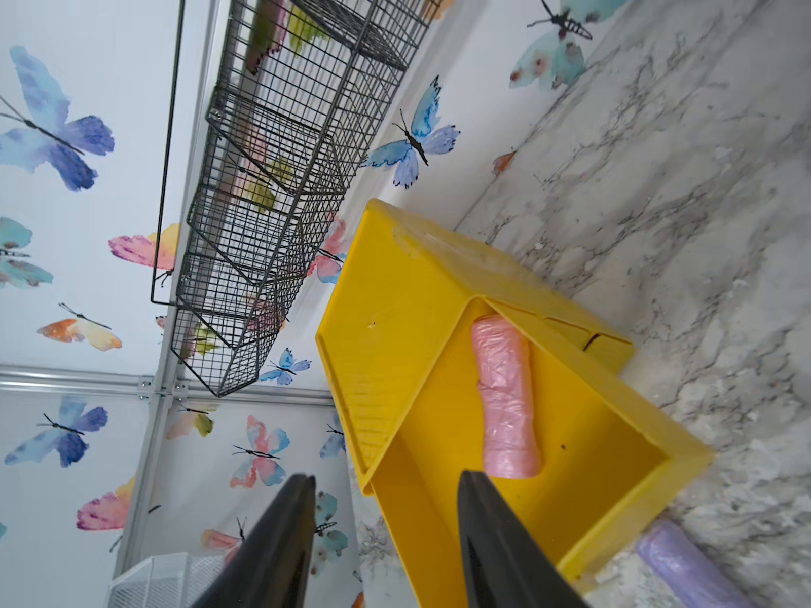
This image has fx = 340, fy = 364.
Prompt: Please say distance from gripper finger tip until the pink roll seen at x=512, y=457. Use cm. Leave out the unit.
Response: 15.9

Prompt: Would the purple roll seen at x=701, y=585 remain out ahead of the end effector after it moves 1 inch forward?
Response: yes

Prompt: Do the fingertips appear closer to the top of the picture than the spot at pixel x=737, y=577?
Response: yes

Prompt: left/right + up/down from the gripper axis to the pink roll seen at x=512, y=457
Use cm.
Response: 8.6 right, then 9.5 down

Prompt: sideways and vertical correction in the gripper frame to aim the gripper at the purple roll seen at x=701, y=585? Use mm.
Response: 232 right, then 192 down

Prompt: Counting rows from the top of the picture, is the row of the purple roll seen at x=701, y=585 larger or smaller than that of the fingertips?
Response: larger

